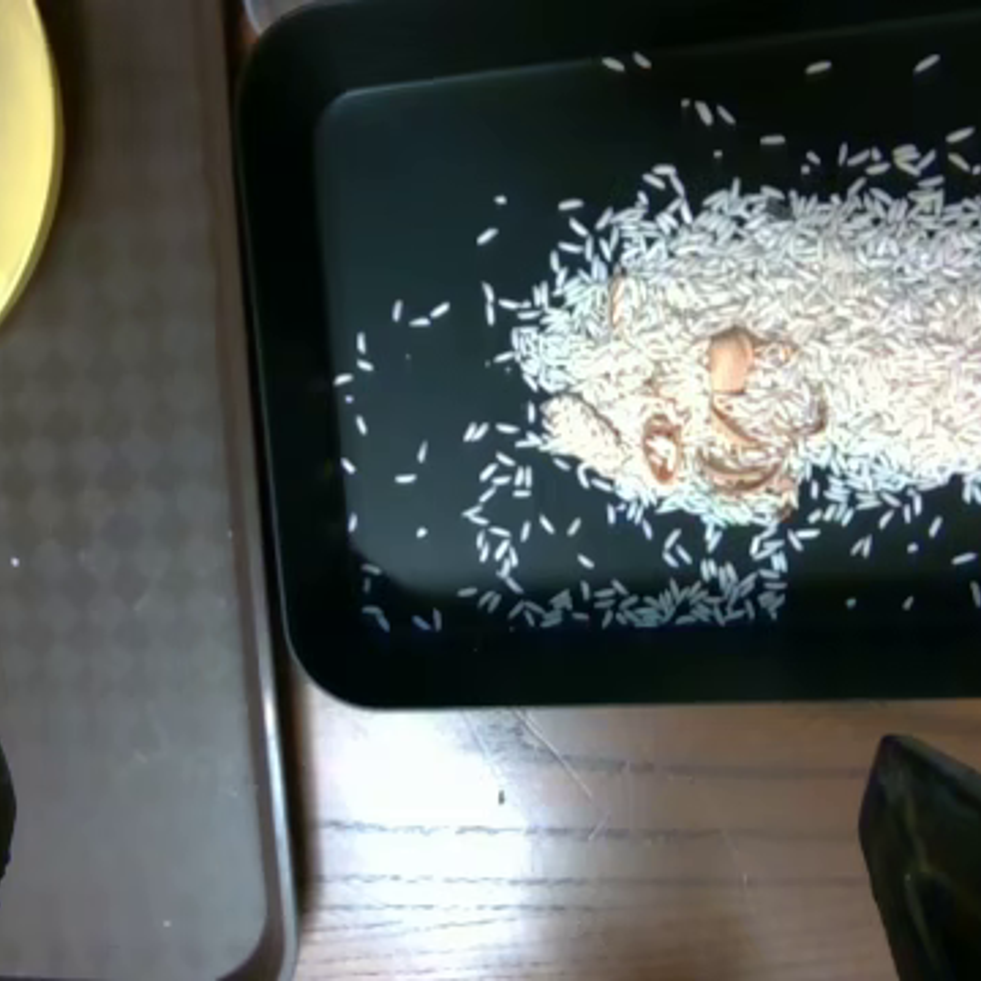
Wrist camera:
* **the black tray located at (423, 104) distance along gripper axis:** 210 mm
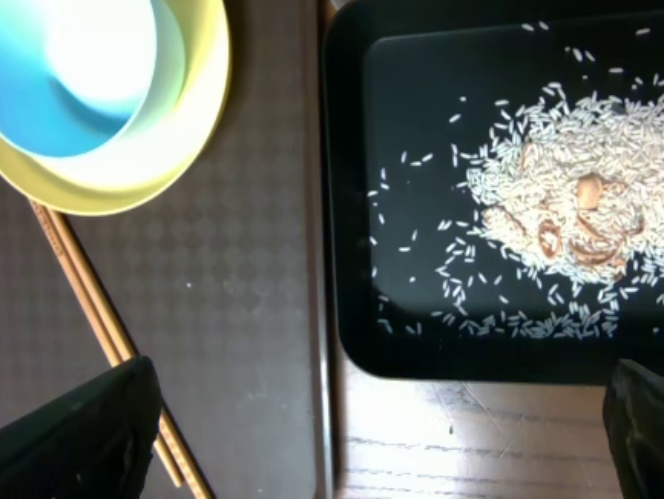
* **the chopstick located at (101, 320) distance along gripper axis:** 195 mm
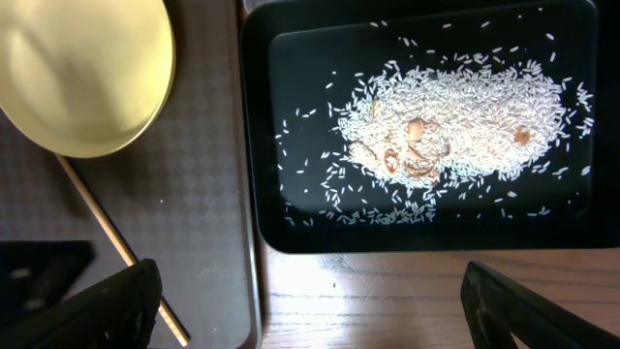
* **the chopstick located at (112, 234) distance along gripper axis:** 184 mm
